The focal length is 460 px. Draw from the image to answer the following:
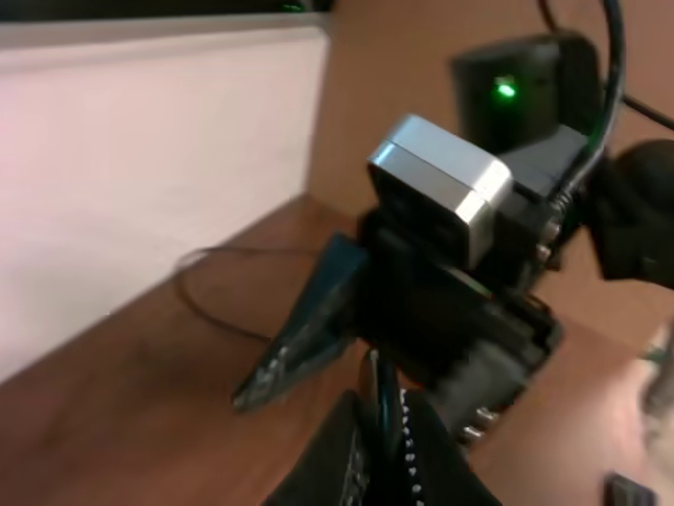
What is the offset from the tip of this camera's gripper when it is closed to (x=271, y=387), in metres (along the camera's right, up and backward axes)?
(-0.033, -0.016, -0.078)

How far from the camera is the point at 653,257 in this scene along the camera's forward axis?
0.661 feet

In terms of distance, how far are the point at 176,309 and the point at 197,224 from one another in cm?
15.0

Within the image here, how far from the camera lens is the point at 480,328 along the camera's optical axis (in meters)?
0.175

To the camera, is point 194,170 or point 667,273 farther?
point 194,170

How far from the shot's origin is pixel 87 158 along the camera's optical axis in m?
0.555

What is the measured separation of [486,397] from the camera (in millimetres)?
162

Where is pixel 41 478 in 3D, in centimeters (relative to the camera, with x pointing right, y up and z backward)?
(-30.6, -23.5, -50.5)

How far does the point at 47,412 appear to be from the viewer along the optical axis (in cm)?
56.3

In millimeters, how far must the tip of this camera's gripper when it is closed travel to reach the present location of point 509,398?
95

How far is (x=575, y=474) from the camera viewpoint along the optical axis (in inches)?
24.30

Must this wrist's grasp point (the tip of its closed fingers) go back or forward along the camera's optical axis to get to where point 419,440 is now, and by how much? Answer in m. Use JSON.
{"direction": "back", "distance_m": 0.024}

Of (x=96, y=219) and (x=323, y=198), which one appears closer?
(x=96, y=219)

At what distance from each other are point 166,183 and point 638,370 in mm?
900

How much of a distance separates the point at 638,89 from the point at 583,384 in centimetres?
50.8

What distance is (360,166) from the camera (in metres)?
0.990

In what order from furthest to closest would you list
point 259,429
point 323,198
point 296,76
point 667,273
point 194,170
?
1. point 323,198
2. point 296,76
3. point 194,170
4. point 259,429
5. point 667,273

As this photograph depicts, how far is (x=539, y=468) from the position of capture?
24.16 inches

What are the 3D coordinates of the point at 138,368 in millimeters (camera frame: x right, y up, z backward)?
(-262, -154, -632)

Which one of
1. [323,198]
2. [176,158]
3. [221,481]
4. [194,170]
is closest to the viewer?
[221,481]

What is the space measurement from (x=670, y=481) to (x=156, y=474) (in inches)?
78.65

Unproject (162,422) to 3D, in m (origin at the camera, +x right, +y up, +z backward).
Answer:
(-0.211, -0.207, -0.577)

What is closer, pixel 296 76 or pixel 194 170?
pixel 194 170

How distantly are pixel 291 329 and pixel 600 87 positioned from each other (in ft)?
0.578

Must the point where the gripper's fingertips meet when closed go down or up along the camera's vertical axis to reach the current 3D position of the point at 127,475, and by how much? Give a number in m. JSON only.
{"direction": "down", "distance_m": 0.210}

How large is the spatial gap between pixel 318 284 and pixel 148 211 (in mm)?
561

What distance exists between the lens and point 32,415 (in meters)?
0.557
